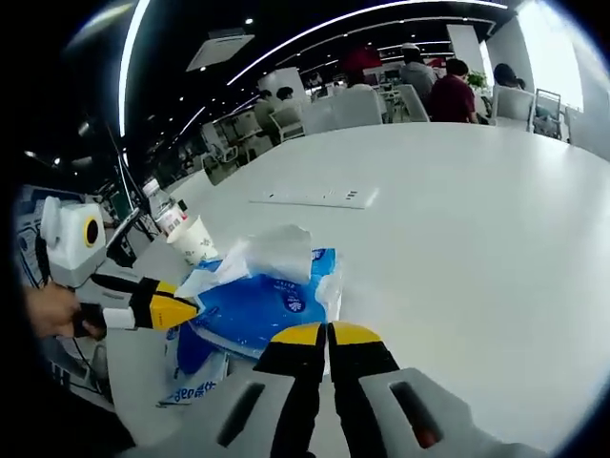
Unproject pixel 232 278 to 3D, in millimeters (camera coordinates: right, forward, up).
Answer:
(-68, 140, -36)

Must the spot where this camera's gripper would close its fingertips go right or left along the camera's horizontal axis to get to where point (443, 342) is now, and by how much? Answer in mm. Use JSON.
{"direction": "right", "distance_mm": 92}

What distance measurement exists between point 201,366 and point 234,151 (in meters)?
5.021

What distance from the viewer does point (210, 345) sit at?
0.172 m

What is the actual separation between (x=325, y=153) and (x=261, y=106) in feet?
10.895

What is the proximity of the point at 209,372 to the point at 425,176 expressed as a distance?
1.416 ft

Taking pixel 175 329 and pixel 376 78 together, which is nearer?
pixel 175 329

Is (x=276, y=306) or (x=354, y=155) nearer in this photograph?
(x=276, y=306)

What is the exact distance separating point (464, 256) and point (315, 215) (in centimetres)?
23.8

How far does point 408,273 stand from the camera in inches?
7.69

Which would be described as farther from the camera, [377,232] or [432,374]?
[377,232]

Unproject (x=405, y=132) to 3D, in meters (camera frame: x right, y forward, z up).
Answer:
(0.296, 0.600, 0.346)

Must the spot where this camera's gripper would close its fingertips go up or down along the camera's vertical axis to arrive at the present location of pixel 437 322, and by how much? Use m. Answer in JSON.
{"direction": "down", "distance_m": 0.025}

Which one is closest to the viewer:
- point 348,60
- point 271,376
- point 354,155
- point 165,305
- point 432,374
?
point 271,376

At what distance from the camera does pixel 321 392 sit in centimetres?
12.6

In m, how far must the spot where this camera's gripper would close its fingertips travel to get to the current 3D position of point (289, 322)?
0.036

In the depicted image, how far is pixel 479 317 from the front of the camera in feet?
0.416

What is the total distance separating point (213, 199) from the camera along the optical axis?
0.649 meters

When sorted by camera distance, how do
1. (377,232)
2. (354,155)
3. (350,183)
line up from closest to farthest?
(377,232)
(350,183)
(354,155)

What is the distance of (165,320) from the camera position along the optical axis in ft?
0.421

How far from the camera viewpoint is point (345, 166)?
1.562 feet

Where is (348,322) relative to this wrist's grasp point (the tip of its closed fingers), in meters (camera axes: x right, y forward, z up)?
(0.015, 0.048, -0.030)

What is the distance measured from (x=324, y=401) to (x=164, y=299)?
168mm

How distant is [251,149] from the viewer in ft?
14.225

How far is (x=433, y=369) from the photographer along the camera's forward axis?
0.371 feet

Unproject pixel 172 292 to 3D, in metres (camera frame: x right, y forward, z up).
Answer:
(-0.149, 0.156, -0.062)

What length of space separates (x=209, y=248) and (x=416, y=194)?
13.71 inches
